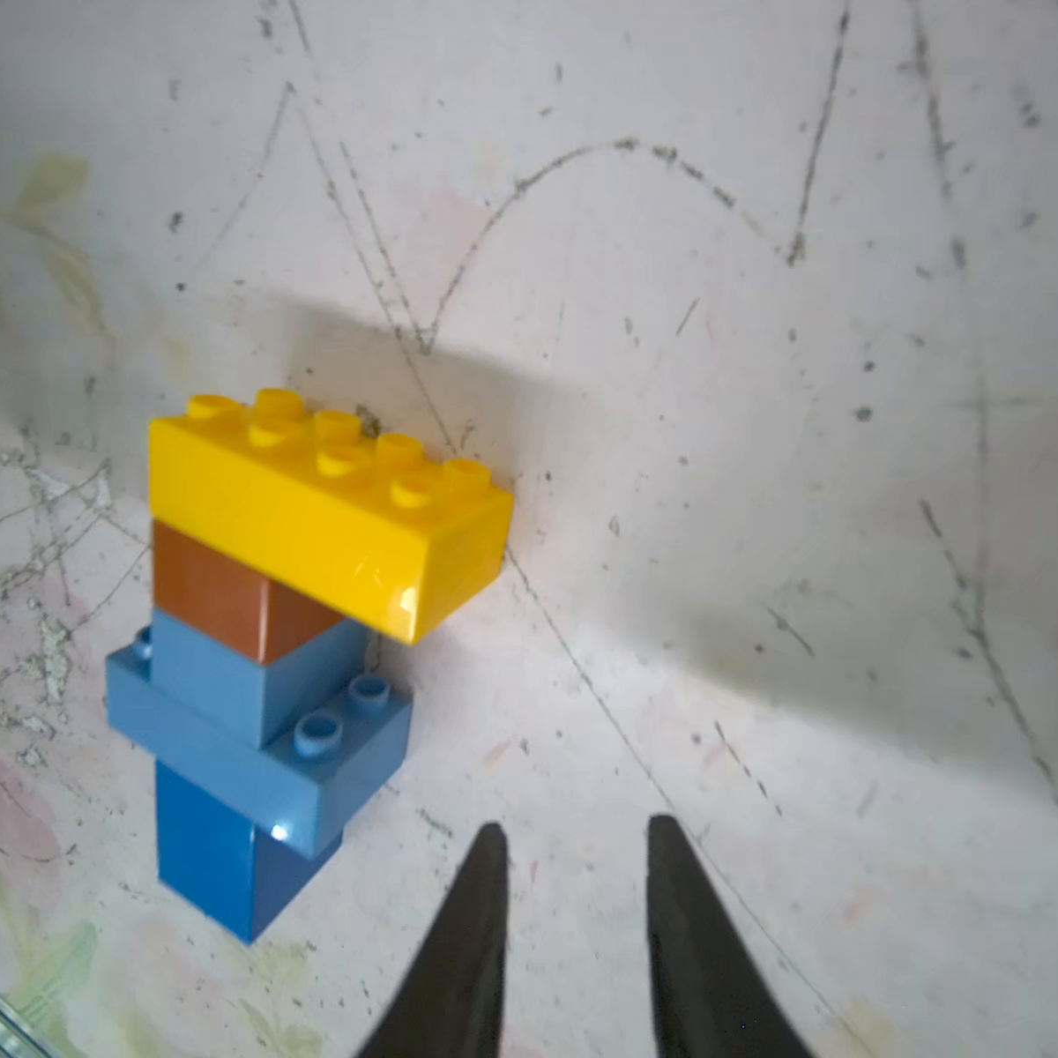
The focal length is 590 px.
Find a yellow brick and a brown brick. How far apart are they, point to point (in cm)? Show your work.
Yellow brick: at (379, 531), depth ≈ 10.0 cm
Brown brick: at (215, 592), depth ≈ 11.9 cm
Offset across the image ≈ 4.1 cm
Depth offset = 11.9 − 10.0 = 1.9 cm
Straight-line distance = √(offset across the image² + depth offset²) = √(4.1² + 1.9²) = 4.5 cm
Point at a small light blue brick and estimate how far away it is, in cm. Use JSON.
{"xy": [256, 699], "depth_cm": 12.1}
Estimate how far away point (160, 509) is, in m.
0.119
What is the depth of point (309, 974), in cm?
19.4
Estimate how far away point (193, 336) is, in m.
0.146
